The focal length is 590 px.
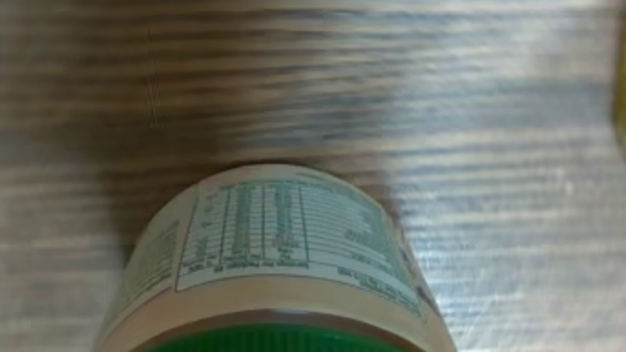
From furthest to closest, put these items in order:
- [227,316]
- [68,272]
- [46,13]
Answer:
[68,272], [46,13], [227,316]

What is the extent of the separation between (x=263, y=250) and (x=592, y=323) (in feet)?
0.349

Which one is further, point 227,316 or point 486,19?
point 486,19

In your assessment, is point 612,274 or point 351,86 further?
point 612,274

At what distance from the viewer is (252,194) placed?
4.53 inches

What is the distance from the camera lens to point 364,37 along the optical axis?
0.123 meters

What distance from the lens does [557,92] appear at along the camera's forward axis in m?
0.131

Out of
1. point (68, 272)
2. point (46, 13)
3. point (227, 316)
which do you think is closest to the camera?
point (227, 316)

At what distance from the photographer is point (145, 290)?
0.304ft

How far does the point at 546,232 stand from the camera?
0.475 ft

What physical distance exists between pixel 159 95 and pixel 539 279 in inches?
3.99

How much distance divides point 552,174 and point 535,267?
0.081 feet

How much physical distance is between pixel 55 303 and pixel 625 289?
14.3 cm

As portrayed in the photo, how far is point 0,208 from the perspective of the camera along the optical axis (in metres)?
0.130

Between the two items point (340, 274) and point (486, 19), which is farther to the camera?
point (486, 19)

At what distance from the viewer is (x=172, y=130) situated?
0.417 ft

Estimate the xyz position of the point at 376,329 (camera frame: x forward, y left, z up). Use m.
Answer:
(0.081, -0.009, -0.021)

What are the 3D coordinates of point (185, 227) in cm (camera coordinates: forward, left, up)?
(10.9, 2.4, -1.0)

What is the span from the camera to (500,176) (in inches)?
5.43

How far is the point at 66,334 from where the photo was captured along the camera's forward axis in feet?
0.477

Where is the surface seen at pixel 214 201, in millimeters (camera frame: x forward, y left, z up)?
(116, 20, -5)

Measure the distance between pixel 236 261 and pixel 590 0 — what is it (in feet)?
0.290
